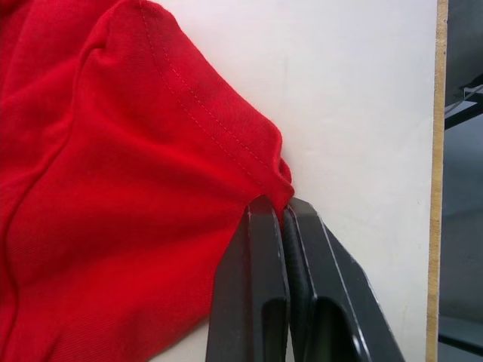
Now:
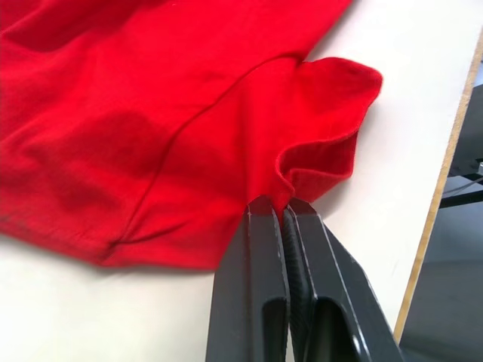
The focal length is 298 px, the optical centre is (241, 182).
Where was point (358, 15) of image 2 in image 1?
out of view
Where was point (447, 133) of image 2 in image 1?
[427, 96]
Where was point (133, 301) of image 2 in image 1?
out of view
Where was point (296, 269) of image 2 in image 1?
on the gripper
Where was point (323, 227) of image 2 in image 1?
on the gripper
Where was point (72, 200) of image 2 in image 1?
out of view
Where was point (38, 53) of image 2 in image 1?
out of view
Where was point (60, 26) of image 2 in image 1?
out of view
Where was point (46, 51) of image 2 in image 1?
out of view
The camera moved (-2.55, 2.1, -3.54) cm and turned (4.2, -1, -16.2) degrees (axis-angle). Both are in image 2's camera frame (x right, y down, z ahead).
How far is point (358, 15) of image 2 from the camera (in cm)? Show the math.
Match in image 1: out of view, so can't triangulate
Estimated depth: about 19.1 cm
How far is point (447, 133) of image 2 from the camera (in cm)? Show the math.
Match in image 1: (427, 96)
Lens distortion: small
Without the rotation = (427, 96) rotated by (-4.2, 1, 16.2) degrees = (446, 174)
Shift in y = 174 - 133 = 41 px
Pixels from centre = 174 - 182 = -8 px
Depth = (focal length * move down - pixels from centre * move ahead) / shift = (298 * 2.1 - (-8) * (-3.54)) / 41 = (625.8 - 28.32) / 41 = 597.48 / 41 = 14.6 cm
